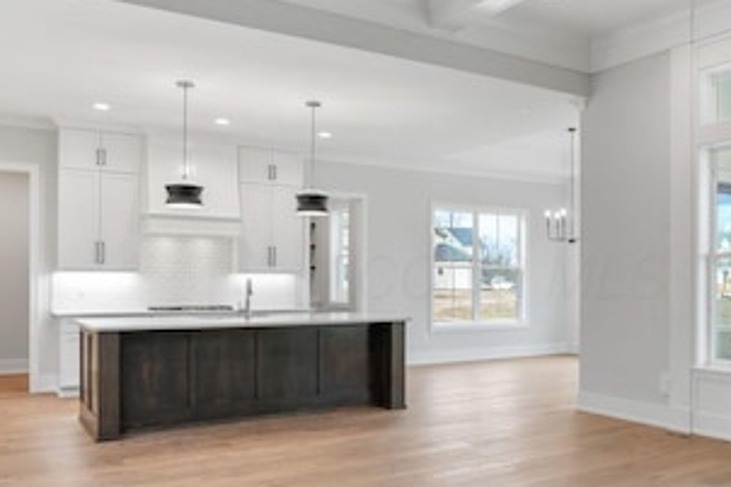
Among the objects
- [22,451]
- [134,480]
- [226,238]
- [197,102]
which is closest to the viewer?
[134,480]

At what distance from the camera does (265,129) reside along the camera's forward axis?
8783 millimetres

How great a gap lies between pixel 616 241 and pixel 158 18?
390 cm

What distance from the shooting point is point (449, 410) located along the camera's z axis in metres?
6.75

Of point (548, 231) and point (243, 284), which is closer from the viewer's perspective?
point (243, 284)

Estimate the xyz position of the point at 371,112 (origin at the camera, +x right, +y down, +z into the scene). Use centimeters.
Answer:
(12, -132, 769)

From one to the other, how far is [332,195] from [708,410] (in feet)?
19.8

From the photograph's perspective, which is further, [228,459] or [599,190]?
[599,190]

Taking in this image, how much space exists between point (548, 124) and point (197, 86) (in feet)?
11.6

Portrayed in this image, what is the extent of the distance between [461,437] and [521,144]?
5309mm

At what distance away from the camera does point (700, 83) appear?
546 cm

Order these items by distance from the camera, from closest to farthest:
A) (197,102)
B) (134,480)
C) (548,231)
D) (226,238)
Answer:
(134,480), (197,102), (226,238), (548,231)

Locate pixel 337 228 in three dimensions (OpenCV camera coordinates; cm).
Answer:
(-31, -19, 1066)

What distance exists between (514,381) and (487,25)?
4.34 m

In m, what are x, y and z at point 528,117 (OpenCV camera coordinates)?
(1.72, -1.31, 7.54)

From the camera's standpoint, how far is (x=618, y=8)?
5.63 m

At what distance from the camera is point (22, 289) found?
34.3 ft

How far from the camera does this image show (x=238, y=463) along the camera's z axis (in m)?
5.01

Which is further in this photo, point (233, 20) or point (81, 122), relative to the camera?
point (81, 122)

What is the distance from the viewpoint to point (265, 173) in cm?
953

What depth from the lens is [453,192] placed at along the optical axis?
11044 millimetres

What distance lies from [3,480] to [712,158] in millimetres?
5296

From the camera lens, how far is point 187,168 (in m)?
8.96
